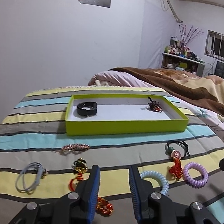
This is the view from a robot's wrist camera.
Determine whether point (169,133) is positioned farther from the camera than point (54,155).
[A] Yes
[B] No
[A]
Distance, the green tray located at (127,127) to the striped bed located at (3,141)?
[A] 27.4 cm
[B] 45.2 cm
[A]
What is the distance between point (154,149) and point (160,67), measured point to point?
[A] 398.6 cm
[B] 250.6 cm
[B]
